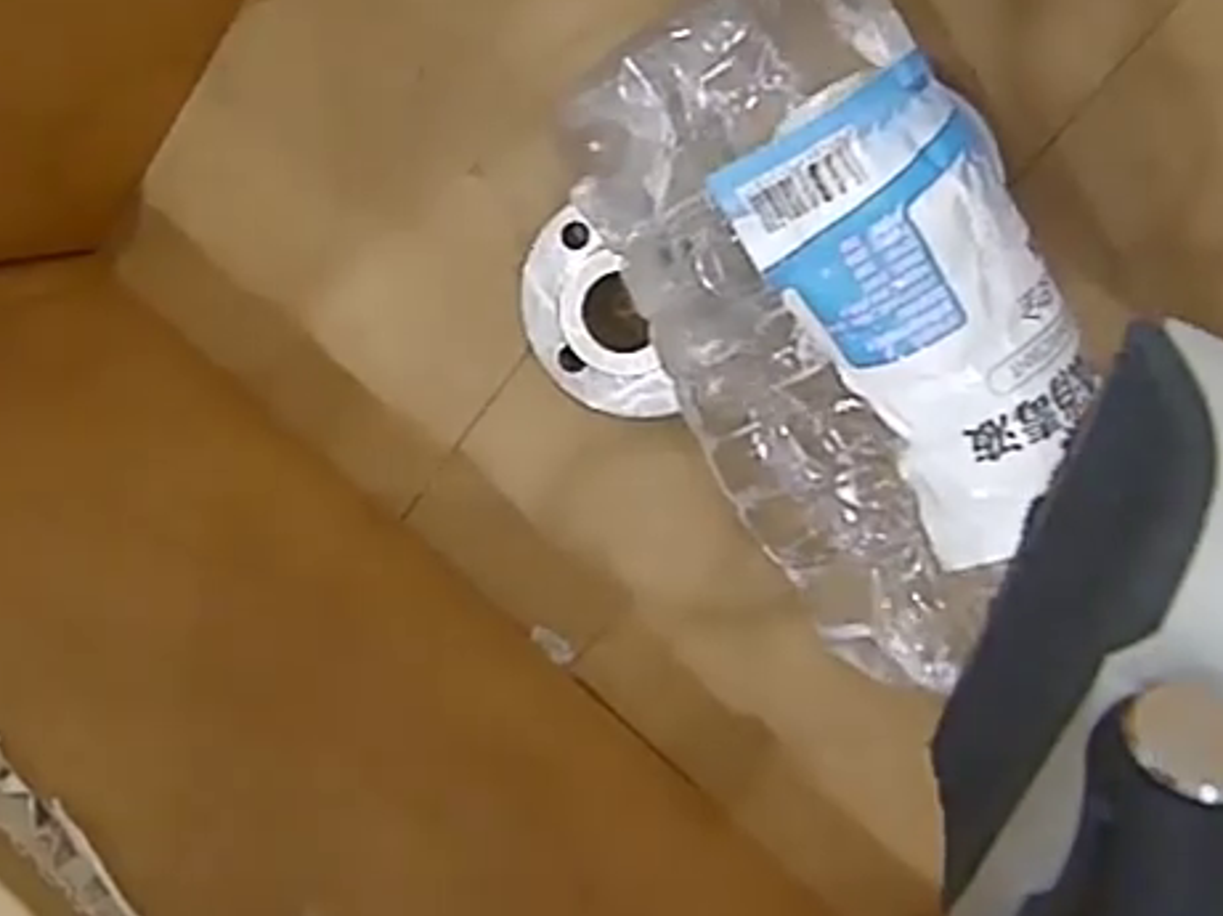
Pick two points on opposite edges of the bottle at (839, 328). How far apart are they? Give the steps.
Actual size ≈ 7.7 cm
Endpoints: (681, 406), (1027, 237)
Size in the image = sqrt((1027 - 681)^2 + (406 - 237)^2) = 385 px
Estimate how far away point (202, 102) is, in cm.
34.4
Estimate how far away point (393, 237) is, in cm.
33.2
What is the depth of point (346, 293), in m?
0.339
